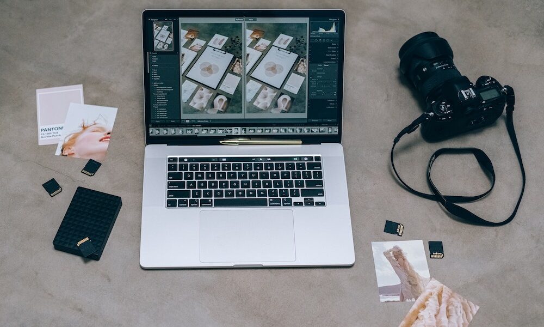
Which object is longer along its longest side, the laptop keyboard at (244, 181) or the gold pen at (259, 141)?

the laptop keyboard

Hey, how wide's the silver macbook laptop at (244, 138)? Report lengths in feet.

1.1 ft

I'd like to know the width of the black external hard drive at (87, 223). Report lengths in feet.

0.3 ft

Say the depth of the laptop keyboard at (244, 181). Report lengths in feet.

4.2 ft

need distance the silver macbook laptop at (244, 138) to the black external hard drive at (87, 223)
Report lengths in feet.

1.0 ft

